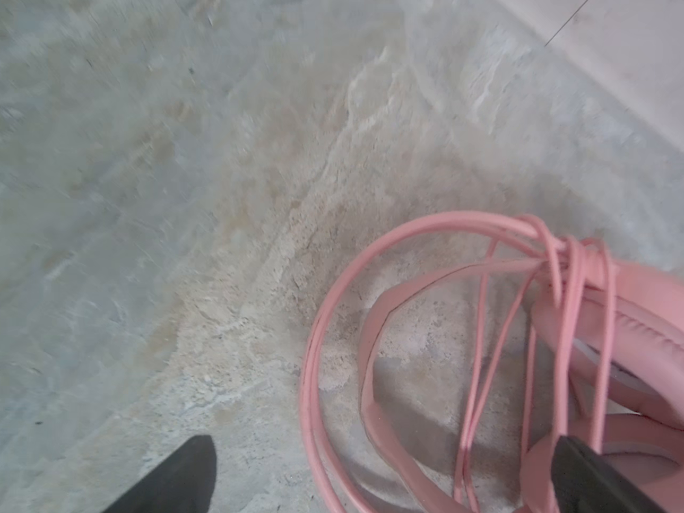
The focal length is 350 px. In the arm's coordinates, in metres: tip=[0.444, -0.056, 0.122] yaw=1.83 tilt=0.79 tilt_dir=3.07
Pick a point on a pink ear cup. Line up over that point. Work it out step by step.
Pink ear cup: at (661, 339)
Going straight down, the gripper lands at: (318, 403)
Error right in the picture ≈ 0.138 m
Error up in the picture ≈ 0.029 m
Picture right, in the arm's axes = (cos(yaw), sin(yaw)) = (cos(1.83), sin(1.83)) = (-0.256, 0.967)
Picture up, in the arm's axes = (-sin(yaw), cos(yaw)) = (-0.967, -0.256)
Move = error right * picture right + error up * picture up = 0.138 * (-0.256, 0.967) + 0.029 * (-0.967, -0.256) = (-0.063, 0.126) m
Goal = tip + move = (0.444, -0.056) + (-0.063, 0.126) = (0.381, 0.070) m
Distance to move = sqrt((-0.063)^2 + 0.126^2) = 0.141 m
Lined up before moving (within 0.02 m)? 0.141 >= 0.02, so no
